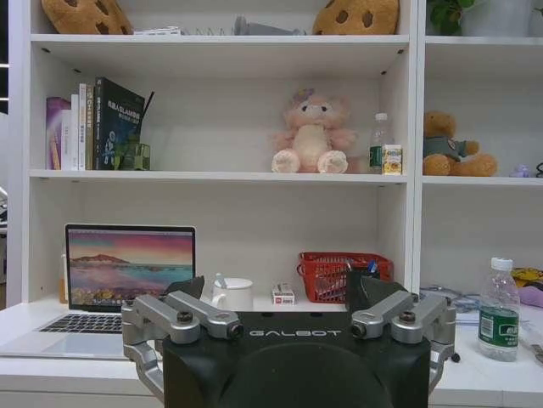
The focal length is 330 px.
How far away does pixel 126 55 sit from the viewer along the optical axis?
3.023ft

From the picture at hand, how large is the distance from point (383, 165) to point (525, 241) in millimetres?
592

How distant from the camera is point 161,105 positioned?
108.1 centimetres

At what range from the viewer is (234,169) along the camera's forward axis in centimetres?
107.6

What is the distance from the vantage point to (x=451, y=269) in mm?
1066

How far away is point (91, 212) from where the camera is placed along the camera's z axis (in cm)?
109.5

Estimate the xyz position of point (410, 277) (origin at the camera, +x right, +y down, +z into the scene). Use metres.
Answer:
(0.357, 0.177, 0.828)

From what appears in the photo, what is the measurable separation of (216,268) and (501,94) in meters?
1.06

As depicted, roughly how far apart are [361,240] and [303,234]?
189mm

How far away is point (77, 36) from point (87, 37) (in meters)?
0.03

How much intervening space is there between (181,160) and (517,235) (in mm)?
1109

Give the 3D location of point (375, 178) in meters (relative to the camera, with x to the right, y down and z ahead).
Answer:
(0.269, -0.071, 0.828)

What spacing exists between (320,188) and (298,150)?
0.18m

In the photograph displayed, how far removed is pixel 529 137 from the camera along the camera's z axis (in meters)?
1.05

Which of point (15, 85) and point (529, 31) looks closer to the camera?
point (529, 31)

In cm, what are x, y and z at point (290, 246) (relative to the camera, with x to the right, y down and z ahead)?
(7.5, 12.7, 107.4)

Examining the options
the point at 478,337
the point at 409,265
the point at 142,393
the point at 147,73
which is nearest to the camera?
the point at 142,393

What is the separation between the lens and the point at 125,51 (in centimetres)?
89.2

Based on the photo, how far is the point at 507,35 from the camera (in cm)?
83.9

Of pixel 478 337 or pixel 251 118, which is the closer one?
pixel 478 337

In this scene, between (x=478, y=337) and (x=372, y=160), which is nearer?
(x=478, y=337)

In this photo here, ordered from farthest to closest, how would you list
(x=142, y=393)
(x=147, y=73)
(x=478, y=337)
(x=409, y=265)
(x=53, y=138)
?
(x=147, y=73)
(x=53, y=138)
(x=409, y=265)
(x=478, y=337)
(x=142, y=393)

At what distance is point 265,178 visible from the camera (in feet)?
2.74
